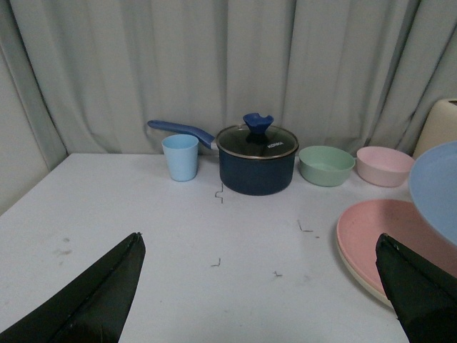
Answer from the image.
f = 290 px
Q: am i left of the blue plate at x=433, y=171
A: Yes
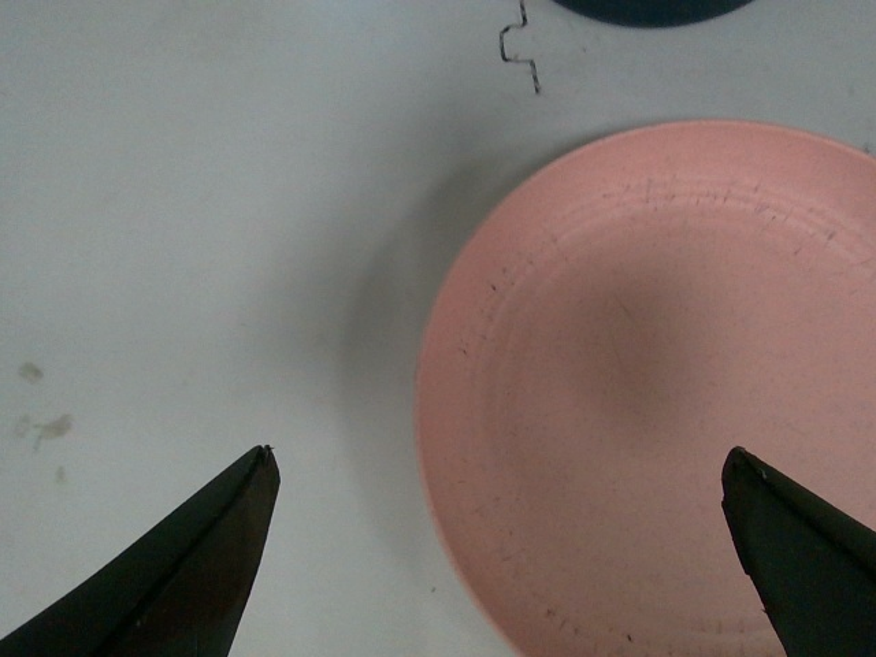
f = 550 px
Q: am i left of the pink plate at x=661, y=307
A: Yes
